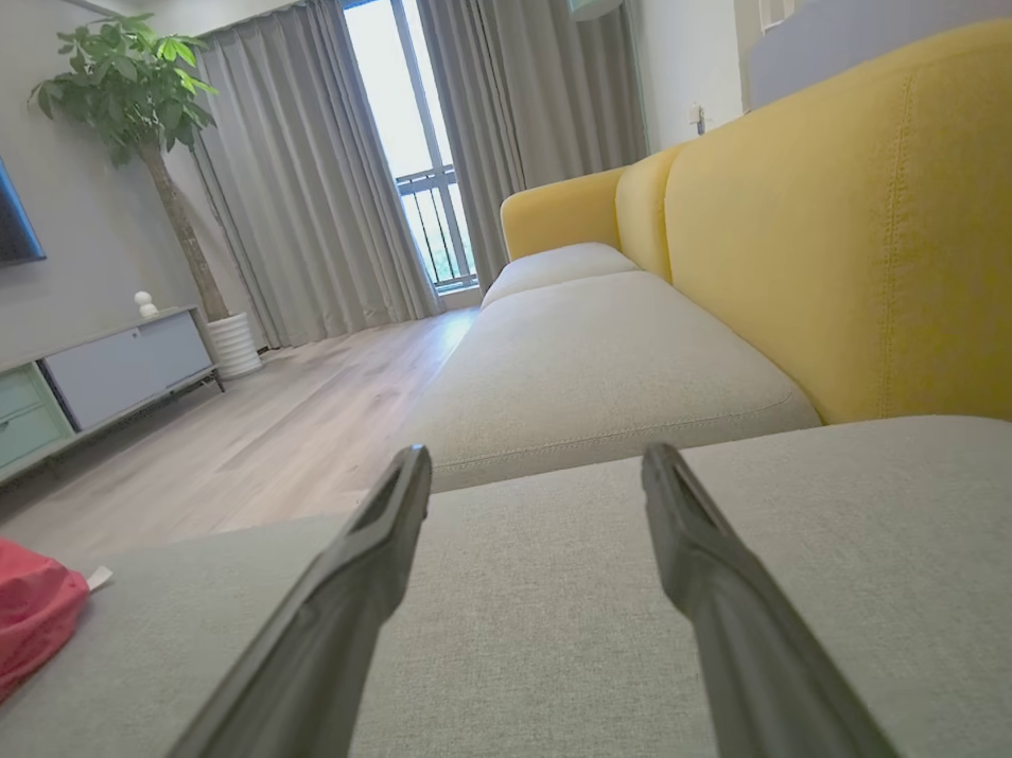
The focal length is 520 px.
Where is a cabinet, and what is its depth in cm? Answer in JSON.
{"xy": [62, 388], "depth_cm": 196.9}
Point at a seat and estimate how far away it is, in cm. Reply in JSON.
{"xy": [540, 631], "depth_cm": 28.6}
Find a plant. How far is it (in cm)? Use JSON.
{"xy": [125, 91], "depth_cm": 252.7}
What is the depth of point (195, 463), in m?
1.886
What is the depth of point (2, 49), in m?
2.249
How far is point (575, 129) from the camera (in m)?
3.289
